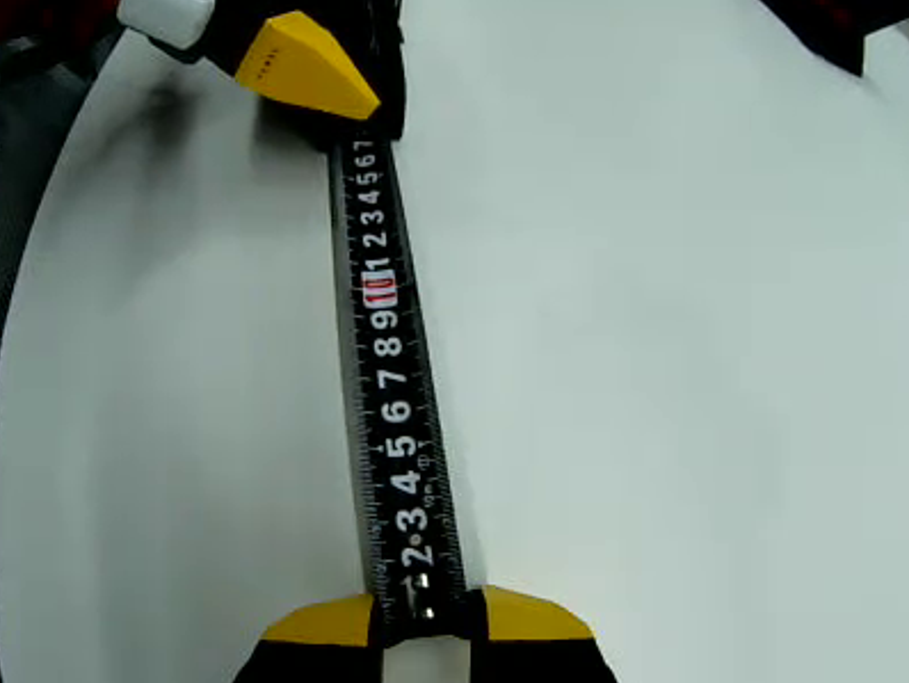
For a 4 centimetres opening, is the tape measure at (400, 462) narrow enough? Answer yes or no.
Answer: Yes
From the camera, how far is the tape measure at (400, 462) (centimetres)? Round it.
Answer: Depth: 12 centimetres.
